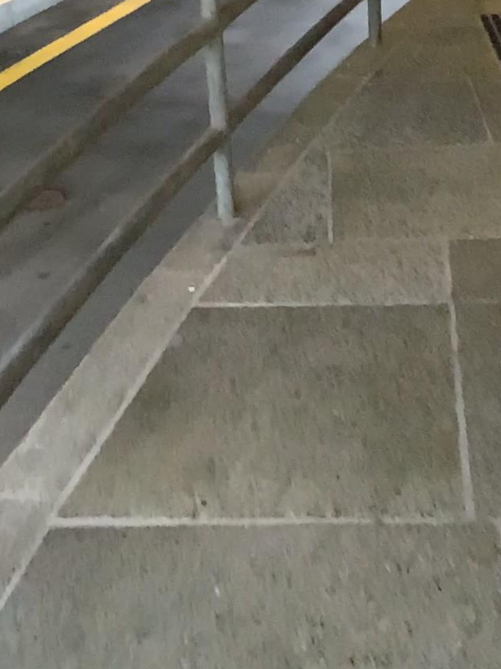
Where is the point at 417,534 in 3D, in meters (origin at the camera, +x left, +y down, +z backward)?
(-0.25, 0.29, -1.92)

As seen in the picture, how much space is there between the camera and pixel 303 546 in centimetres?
192

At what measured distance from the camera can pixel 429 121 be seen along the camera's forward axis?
3.40 m

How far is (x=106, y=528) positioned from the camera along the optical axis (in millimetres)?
1989

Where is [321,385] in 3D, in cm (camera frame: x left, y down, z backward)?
(-13, 9, -230)

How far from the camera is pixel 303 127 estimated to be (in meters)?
3.42

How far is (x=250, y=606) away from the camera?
1.81m

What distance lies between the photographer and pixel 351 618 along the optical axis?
1773 mm

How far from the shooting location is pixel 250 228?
2.89 meters

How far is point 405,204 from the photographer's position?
115 inches

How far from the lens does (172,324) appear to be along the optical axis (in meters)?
2.53
